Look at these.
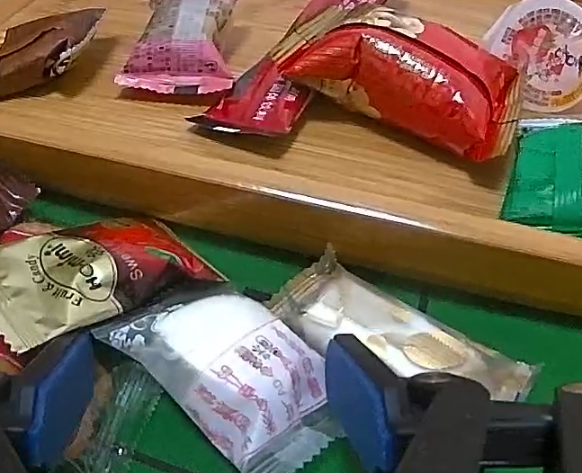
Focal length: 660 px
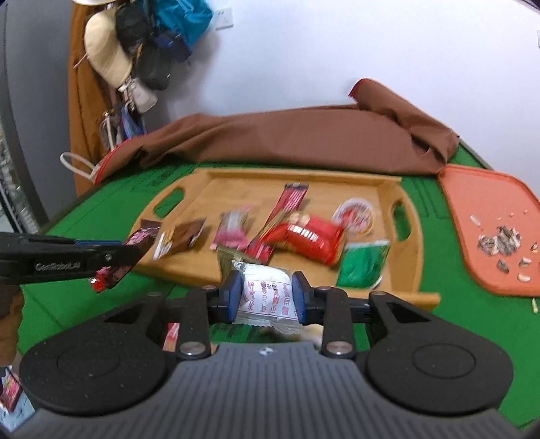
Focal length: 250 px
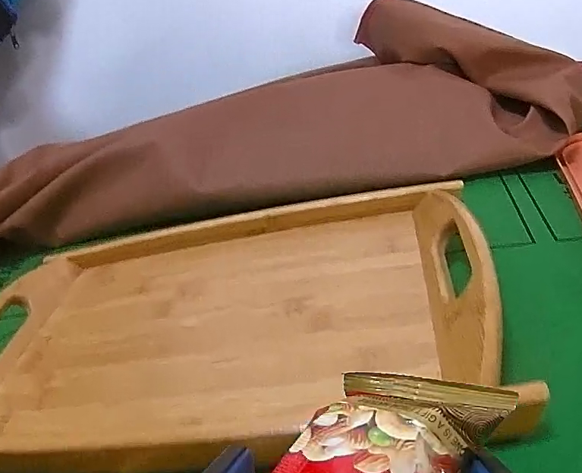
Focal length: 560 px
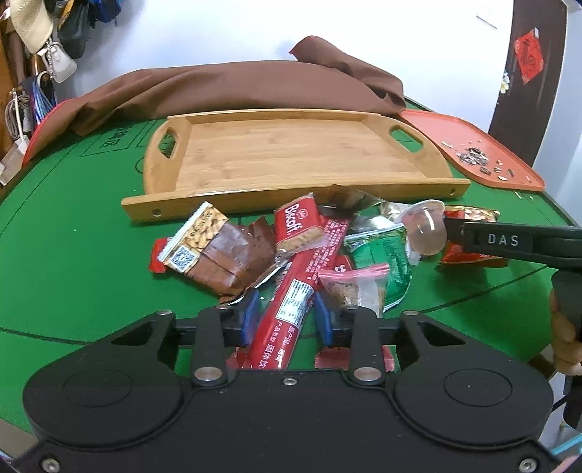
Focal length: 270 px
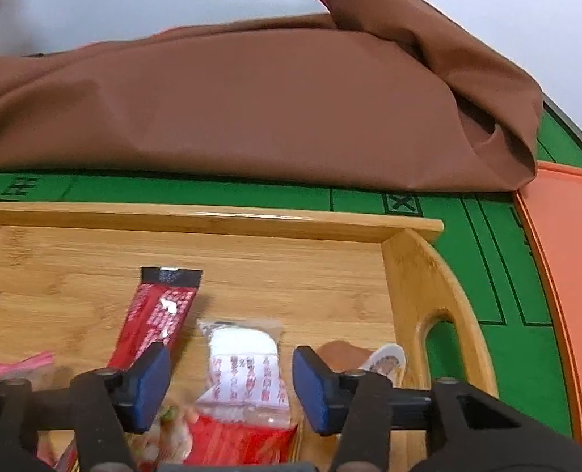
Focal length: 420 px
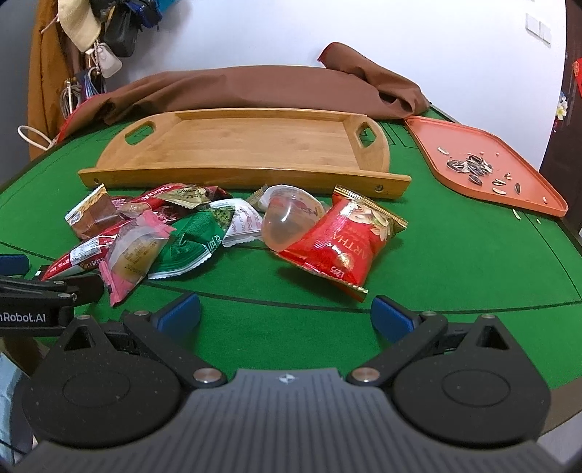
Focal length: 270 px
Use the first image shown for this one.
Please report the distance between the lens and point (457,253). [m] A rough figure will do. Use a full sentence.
From the look of it, point (457,253) is 0.19 m from the camera.

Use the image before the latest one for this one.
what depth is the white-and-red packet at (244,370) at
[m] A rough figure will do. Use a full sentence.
From the lens, the white-and-red packet at (244,370) is about 0.18 m away.

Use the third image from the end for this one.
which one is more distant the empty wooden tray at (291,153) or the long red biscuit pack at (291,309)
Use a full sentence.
Ranking the empty wooden tray at (291,153) and the long red biscuit pack at (291,309) by depth, the farther comes out as the empty wooden tray.

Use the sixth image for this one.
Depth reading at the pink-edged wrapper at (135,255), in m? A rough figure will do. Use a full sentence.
The photo places the pink-edged wrapper at (135,255) at a depth of 0.15 m.

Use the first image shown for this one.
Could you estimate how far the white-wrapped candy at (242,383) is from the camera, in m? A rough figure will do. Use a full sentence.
From where the picture was taken, the white-wrapped candy at (242,383) is about 0.15 m away.

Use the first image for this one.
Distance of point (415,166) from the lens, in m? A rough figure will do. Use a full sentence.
Seen from the camera, point (415,166) lies at a depth of 0.23 m.

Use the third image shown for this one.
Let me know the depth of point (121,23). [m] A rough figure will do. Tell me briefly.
Along the camera's viewing axis, point (121,23) is 1.03 m out.

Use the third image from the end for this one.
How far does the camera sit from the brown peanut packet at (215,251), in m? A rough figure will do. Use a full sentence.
Measured from the camera, the brown peanut packet at (215,251) is 0.18 m away.

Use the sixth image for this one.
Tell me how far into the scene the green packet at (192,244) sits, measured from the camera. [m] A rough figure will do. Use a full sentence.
The green packet at (192,244) is at a depth of 0.17 m.

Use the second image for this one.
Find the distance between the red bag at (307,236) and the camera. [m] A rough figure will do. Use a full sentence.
Looking through the camera, the red bag at (307,236) is about 0.26 m away.

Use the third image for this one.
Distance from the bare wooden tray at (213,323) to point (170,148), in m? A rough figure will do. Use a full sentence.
In the real scene, point (170,148) and the bare wooden tray at (213,323) are separated by 0.27 m, point to point.

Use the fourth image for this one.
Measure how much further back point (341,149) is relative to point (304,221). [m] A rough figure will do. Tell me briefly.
Depth-wise, point (341,149) exceeds point (304,221) by 0.15 m.

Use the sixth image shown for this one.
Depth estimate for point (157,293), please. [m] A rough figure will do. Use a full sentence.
From the look of it, point (157,293) is 0.16 m from the camera.

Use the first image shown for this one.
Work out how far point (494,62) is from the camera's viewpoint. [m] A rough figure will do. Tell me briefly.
Point (494,62) lies at roughly 0.23 m from the camera.

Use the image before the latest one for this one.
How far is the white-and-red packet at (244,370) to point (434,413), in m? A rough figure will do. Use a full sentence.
distance from the white-and-red packet at (244,370) to point (434,413) is roughly 0.12 m

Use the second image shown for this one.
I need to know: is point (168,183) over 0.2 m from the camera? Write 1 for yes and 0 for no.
1

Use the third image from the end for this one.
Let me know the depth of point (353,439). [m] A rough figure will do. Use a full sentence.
The estimated depth of point (353,439) from the camera is 0.04 m.

